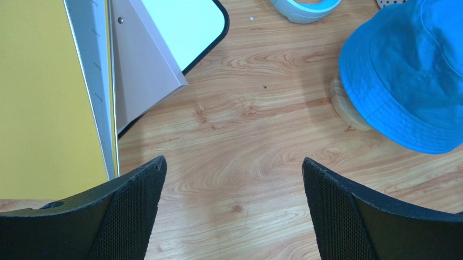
[request] For someone behind the camera facing the same way, is the wooden stand near x=343, y=105 on their left-hand side?
[reply] no
[request] Would packing the blue bucket hat away shrink the tally of items left of the gripper in the camera's view?
[reply] no
